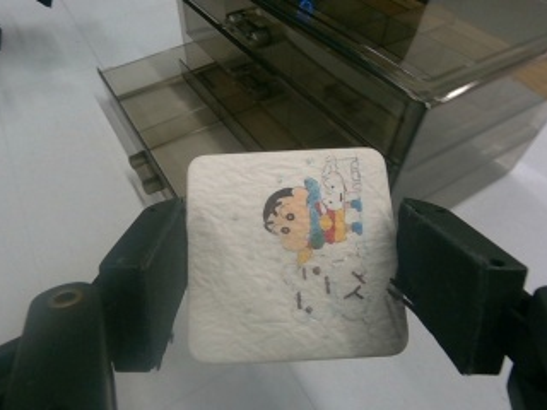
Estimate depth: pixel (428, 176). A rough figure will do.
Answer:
About 18 centimetres
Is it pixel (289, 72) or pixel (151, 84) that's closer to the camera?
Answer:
Pixel (289, 72)
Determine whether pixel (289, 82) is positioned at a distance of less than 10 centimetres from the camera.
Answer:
Nope
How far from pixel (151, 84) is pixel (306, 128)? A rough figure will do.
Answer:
About 18 centimetres
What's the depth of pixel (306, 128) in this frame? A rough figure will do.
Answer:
About 20 centimetres
